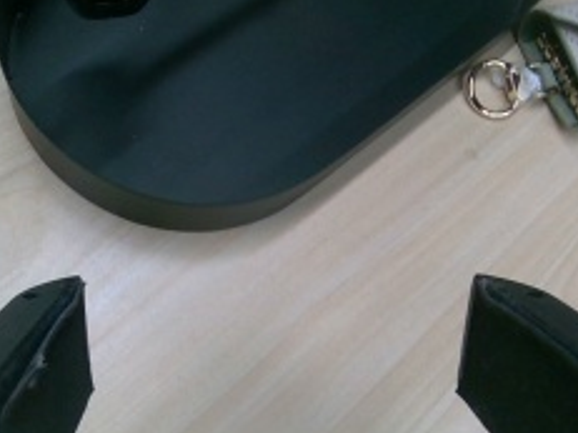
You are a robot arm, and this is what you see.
The breadth of the small metal clasp near (494, 66) is about 27 mm.
